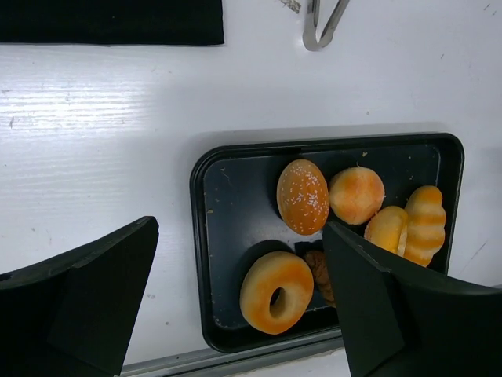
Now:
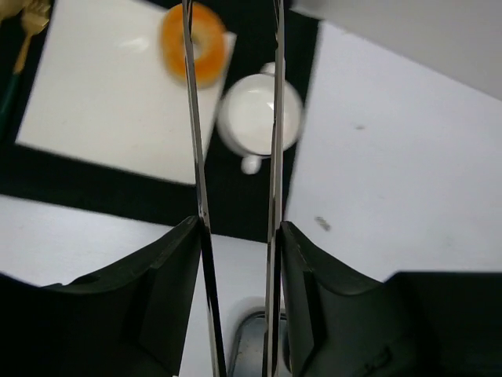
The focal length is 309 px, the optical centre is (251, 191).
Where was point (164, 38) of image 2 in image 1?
out of view
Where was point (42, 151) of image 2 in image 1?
out of view
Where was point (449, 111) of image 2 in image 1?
out of view
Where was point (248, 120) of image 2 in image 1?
out of view
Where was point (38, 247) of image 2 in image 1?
out of view
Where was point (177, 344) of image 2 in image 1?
on the gripper
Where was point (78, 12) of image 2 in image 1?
out of view
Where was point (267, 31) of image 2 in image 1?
out of view
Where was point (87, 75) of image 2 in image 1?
out of view
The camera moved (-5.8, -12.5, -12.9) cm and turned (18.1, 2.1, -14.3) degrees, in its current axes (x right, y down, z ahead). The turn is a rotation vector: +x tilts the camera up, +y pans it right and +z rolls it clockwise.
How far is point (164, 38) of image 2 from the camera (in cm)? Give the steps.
Match in image 1: out of view, so can't triangulate
Estimated depth ≈ 37.0 cm
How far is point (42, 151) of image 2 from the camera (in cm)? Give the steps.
Match in image 1: out of view, so can't triangulate
Estimated depth ≈ 35.3 cm
